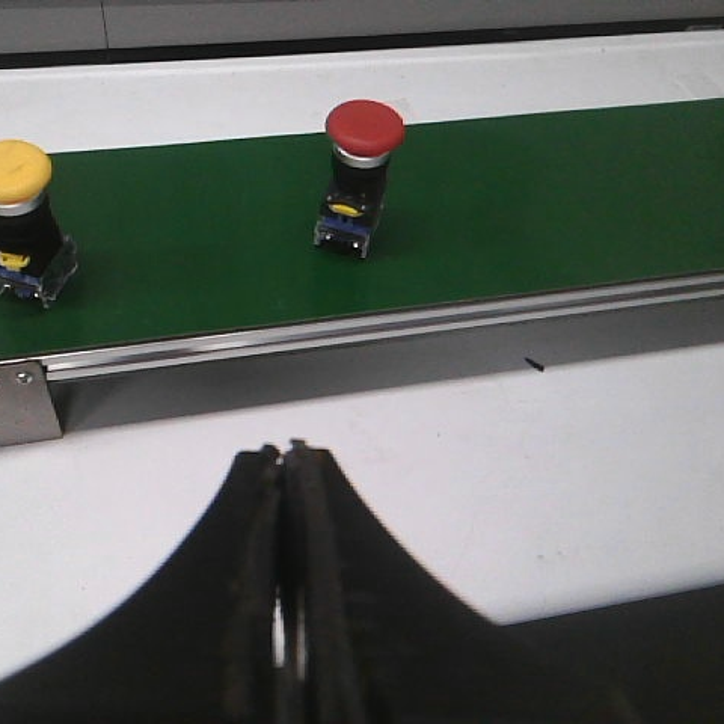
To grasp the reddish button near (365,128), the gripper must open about four centimetres.
